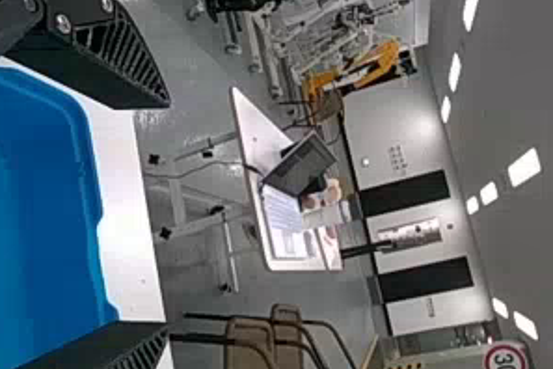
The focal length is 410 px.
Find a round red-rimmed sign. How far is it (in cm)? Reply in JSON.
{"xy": [505, 362], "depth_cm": 439.7}
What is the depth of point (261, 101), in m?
4.15
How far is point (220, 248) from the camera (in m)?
2.49
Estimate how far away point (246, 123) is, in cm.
131.6
